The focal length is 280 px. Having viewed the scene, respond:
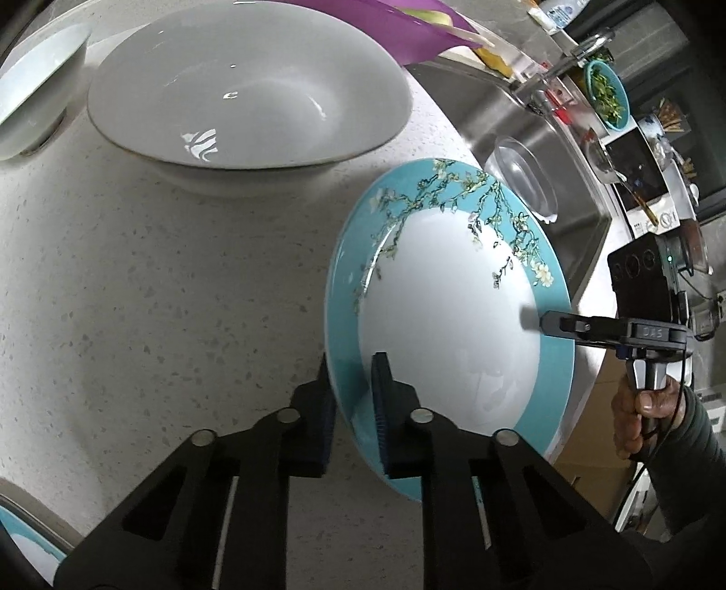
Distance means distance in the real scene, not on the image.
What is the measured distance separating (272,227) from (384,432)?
0.13 meters

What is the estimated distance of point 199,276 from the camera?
0.13 metres

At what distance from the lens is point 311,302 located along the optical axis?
0.16 m

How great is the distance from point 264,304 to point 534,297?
8.51 inches

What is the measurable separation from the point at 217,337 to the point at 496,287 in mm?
196

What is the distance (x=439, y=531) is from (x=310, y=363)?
11.8cm

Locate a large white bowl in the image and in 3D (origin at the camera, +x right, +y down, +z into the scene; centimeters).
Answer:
(248, 100), at (-8.6, -15.1, 16.5)

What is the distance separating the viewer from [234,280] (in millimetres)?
140

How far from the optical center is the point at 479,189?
7.29 inches

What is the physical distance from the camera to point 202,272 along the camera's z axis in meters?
0.13

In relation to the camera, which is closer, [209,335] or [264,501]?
[264,501]

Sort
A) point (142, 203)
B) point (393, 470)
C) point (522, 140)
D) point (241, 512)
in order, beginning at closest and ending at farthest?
point (241, 512), point (393, 470), point (142, 203), point (522, 140)

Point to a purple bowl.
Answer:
(399,28)

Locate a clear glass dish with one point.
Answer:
[526, 177]

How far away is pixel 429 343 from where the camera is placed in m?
0.17

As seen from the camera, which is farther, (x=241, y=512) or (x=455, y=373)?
(x=455, y=373)

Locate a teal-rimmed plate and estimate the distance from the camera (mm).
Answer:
(444, 318), 178 mm

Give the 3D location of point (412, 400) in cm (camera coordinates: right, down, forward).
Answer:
(1.8, 3.5, 9.0)

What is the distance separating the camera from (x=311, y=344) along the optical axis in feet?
0.49

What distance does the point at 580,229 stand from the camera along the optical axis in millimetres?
658

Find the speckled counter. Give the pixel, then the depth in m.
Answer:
[159, 296], 0.121 m

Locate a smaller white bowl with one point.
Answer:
(36, 105)

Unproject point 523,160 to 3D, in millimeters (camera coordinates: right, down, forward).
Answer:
(519, -434, 707)
